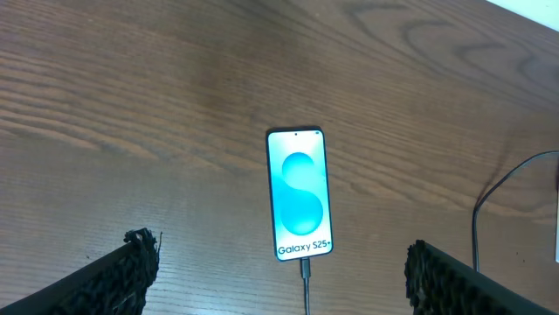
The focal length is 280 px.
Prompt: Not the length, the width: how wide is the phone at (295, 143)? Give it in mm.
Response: 75mm

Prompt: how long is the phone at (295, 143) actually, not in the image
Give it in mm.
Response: 161mm

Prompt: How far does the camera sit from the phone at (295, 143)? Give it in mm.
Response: 355mm

